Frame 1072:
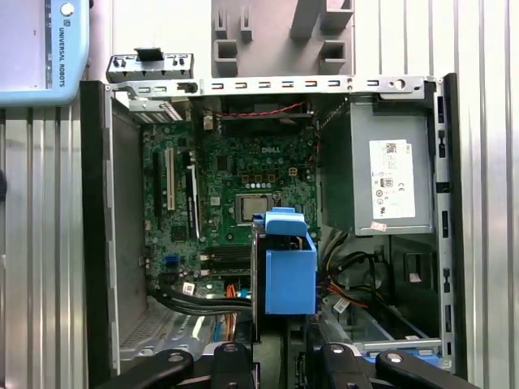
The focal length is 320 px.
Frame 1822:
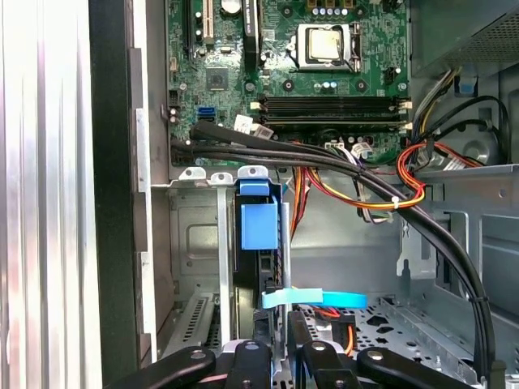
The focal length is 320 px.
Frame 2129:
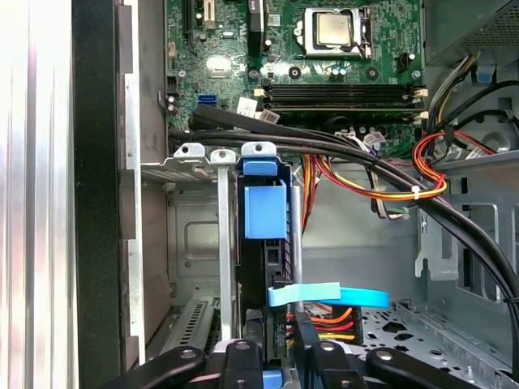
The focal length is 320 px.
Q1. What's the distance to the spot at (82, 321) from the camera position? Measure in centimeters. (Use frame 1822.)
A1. Roughly 33.6 cm.

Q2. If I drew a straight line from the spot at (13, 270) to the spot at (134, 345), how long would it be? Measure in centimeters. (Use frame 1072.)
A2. Roughly 26.7 cm.

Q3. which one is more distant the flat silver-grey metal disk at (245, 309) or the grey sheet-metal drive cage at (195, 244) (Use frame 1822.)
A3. The grey sheet-metal drive cage.

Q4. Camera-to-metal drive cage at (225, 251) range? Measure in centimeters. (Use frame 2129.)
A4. Roughly 16.2 cm.

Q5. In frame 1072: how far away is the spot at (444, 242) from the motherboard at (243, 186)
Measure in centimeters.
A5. Roughly 25.5 cm.

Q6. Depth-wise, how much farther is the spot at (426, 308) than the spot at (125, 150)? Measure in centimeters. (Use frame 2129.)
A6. Roughly 16.7 cm.

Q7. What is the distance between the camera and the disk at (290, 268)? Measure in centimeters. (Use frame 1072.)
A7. Roughly 12.3 cm.

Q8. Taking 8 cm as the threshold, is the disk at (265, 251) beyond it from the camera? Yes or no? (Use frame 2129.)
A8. Yes.

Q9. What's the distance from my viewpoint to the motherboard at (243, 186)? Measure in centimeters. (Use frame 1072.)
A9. Roughly 45.2 cm.

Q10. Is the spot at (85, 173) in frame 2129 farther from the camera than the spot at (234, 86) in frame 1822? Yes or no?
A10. No.

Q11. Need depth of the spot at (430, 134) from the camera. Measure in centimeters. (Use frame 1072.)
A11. Roughly 31.4 cm.

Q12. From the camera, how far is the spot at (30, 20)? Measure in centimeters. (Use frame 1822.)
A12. Roughly 32.5 cm.

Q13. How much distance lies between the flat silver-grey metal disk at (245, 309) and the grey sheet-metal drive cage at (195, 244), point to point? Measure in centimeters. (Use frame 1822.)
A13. Roughly 15.8 cm.

